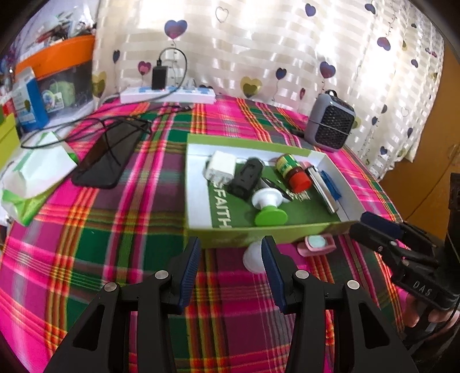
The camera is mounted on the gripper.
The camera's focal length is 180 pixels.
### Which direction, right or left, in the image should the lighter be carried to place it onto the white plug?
left

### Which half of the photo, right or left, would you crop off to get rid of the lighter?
right

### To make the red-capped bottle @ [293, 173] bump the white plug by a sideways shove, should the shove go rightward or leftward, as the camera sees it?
leftward

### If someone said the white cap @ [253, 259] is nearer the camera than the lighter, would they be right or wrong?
right

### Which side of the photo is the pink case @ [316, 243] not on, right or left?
left

